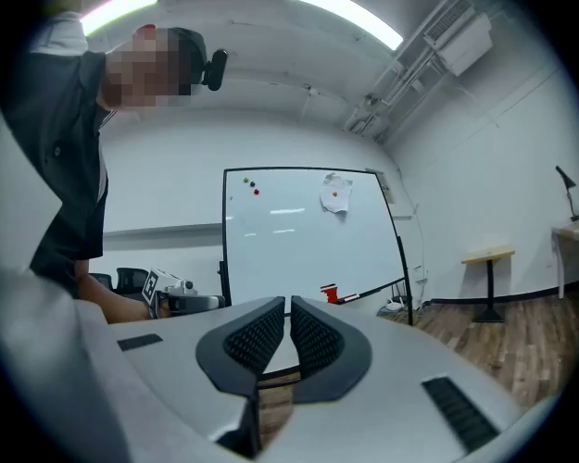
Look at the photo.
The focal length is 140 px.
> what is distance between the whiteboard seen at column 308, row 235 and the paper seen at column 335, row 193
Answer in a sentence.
The distance is about 370 mm.
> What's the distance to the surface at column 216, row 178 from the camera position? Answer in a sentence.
It's 1142 mm away.
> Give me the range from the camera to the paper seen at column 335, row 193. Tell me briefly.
Roughly 930 mm from the viewpoint.
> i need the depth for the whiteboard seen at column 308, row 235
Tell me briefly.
Around 820 mm.
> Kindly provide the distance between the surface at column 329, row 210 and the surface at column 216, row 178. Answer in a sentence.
The distance is about 1020 mm.
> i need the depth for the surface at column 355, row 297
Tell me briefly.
Maybe 763 mm.
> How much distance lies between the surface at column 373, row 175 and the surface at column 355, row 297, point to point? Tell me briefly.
Straight line: 1000 mm.
